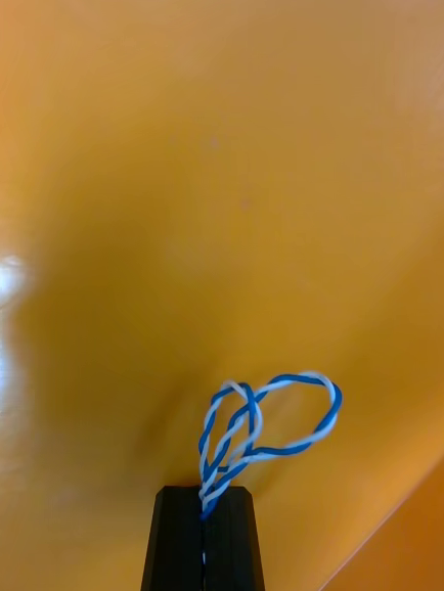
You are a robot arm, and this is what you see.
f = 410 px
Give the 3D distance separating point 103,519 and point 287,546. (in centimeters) 5.7 cm
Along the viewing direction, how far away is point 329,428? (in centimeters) 10.3 cm
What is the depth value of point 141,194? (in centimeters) 7.1 cm
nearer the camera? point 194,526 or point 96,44 Point 96,44
